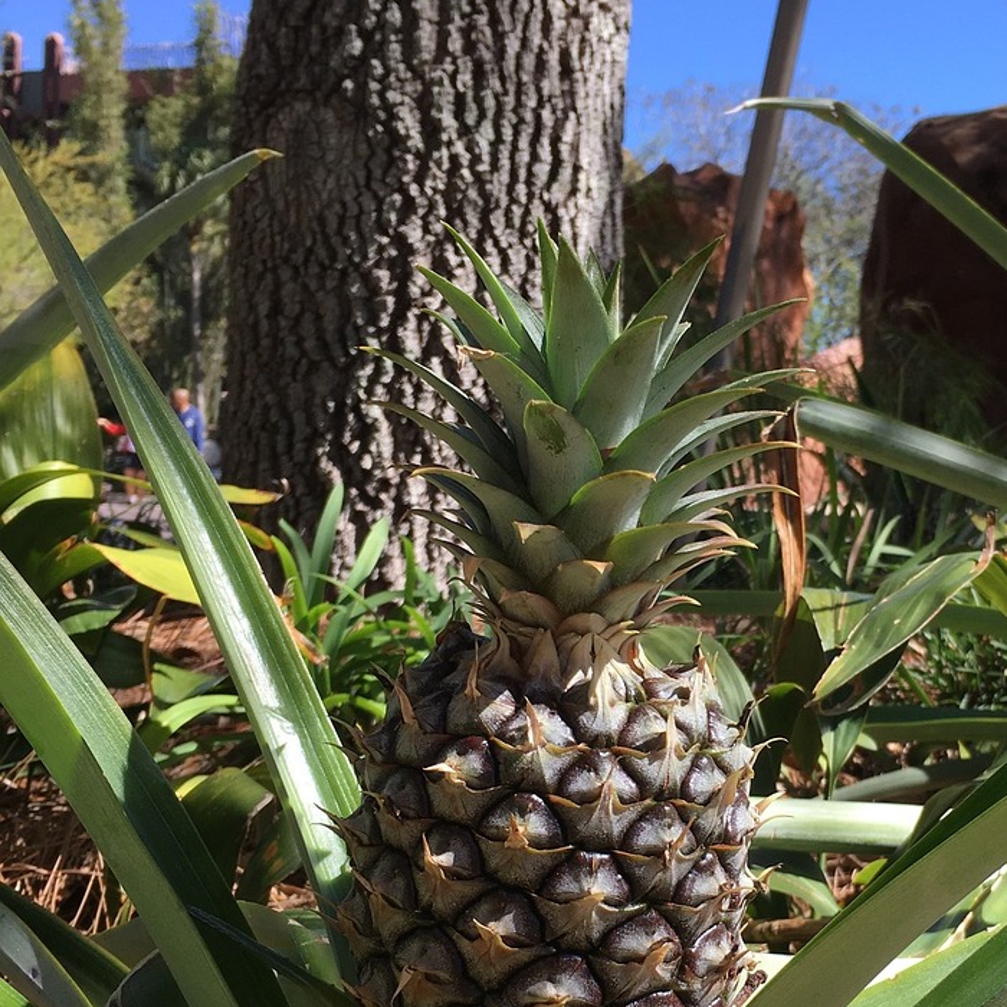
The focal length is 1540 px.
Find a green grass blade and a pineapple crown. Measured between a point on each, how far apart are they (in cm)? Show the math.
Green grass blade: pixel (997, 488), depth: about 71.1 cm
Pineapple crown: pixel (583, 442), depth: about 44.3 cm
Offset in the image plane: about 17.3 cm
Depth offset = 71.1 - 44.3 = 26.8 cm
Distance = sqrt(offset in the image plane^2 + depth offset^2) = sqrt(17.3^2 + 26.8^2) = 31.9 cm
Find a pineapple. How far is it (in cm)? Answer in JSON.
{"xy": [554, 734], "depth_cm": 43.7}
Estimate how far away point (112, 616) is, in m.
0.849
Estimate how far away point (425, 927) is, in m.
0.436
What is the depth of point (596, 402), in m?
0.450
